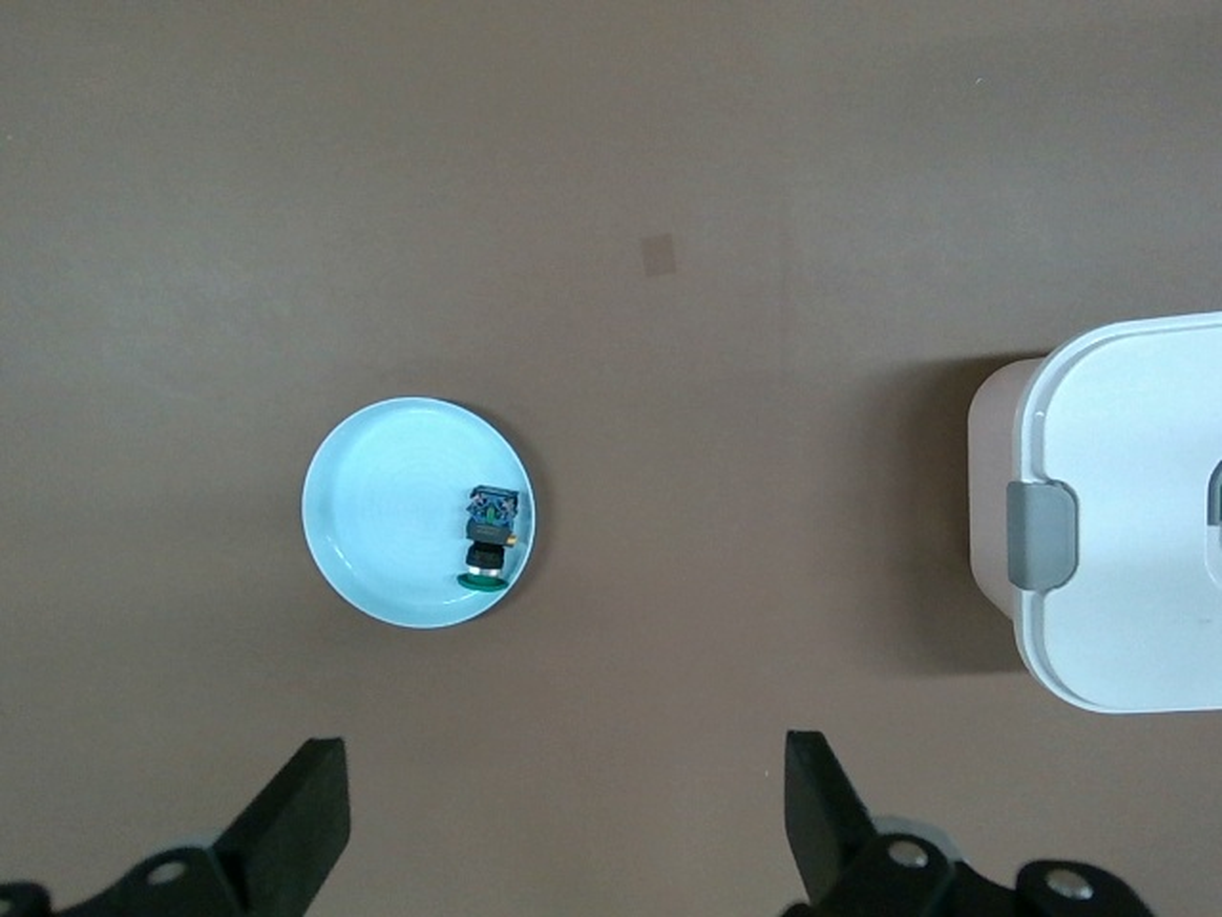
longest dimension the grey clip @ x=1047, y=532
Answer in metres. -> 0.065 m
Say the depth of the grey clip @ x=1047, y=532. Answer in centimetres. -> 42.7 cm
